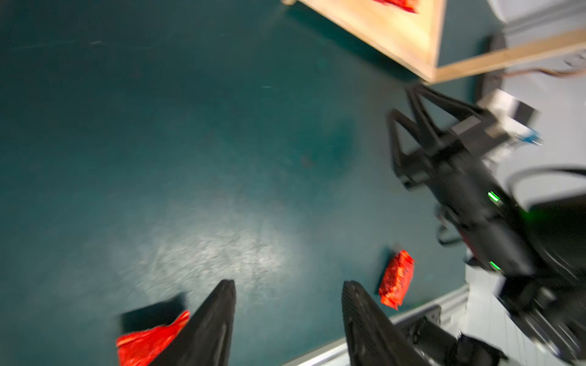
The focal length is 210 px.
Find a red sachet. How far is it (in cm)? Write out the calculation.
Position in the image: (397, 276)
Edges: (384, 273), (409, 283)
Apparent span = √((409 − 384)² + (283 − 273)²) = 27 px
True span ≈ 4.9 cm
Depth = focal length × true span ÷ apparent span = 210 × 4.9 ÷ 27 = 38.1 cm
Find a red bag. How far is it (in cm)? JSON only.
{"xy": [141, 346], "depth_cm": 17.3}
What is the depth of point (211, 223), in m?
0.209
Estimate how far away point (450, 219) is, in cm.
21.6
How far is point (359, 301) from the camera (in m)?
0.080
